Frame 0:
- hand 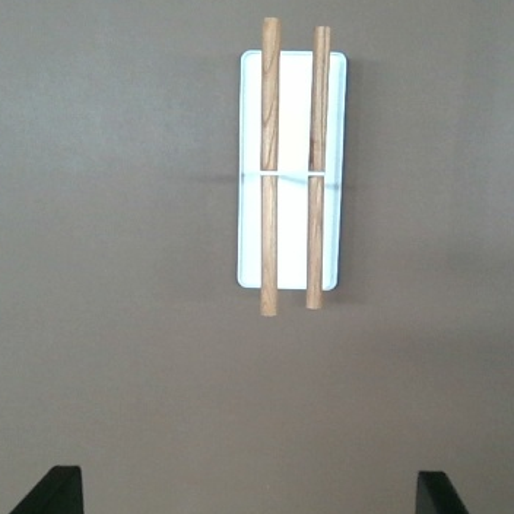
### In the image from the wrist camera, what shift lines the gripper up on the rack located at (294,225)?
right: 1.7 centimeters and up: 9.0 centimeters

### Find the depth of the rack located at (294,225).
around 55.3 centimeters

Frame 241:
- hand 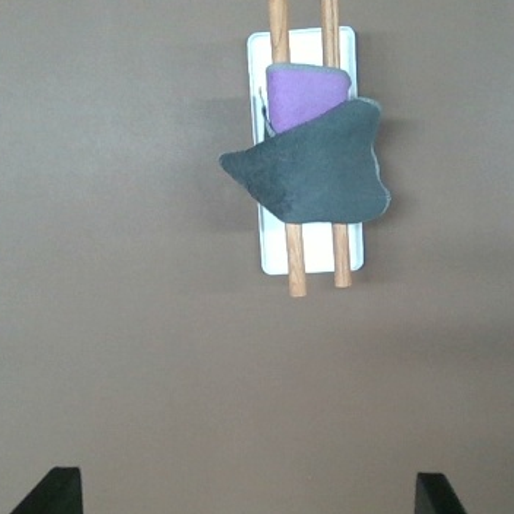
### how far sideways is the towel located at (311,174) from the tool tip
right: 3.0 centimeters

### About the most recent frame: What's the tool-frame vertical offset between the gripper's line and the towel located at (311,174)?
up: 12.8 centimeters

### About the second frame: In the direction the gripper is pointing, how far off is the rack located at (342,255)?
around 34.0 centimeters

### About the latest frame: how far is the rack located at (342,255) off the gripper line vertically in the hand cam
up: 6.3 centimeters

